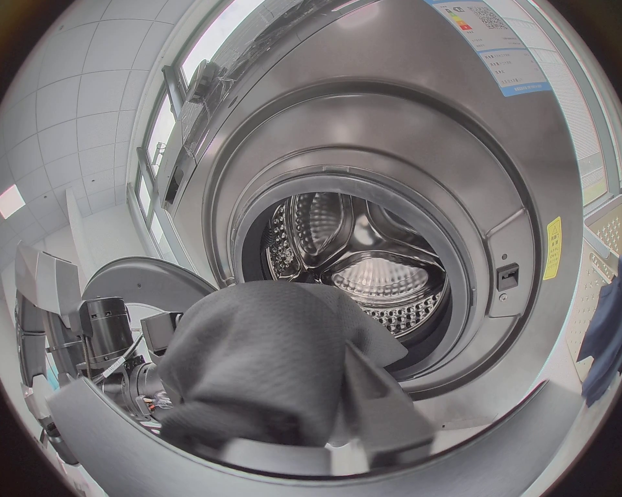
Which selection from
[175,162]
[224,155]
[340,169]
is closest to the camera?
[340,169]

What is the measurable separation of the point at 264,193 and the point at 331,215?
31.9 cm

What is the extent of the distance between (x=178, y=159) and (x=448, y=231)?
35.3cm

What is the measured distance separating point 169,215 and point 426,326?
54.4 centimetres

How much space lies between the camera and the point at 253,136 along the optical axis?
0.489ft

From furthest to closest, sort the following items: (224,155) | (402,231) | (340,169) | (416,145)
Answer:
(402,231)
(224,155)
(340,169)
(416,145)

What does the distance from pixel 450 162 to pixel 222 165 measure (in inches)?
9.16

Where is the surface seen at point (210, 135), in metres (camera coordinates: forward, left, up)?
(0.163, 0.124, 0.139)

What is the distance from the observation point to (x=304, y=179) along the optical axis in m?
0.144

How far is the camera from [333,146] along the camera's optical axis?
12.6 centimetres

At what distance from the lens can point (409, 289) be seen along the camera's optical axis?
442 millimetres

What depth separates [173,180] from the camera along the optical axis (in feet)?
0.783

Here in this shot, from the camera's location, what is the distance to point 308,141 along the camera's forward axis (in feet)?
0.434

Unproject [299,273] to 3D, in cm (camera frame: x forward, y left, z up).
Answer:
(56.3, 3.7, -8.5)

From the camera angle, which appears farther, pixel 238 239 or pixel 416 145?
pixel 238 239

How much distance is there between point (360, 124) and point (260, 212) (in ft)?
0.439

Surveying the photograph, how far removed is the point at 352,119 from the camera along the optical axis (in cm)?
10.7

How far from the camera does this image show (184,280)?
25.4cm

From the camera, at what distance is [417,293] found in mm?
431

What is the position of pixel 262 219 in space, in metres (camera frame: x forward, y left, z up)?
(0.221, 0.066, 0.039)

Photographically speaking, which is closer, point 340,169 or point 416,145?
point 416,145

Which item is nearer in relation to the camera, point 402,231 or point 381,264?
point 402,231

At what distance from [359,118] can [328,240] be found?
40.7 centimetres
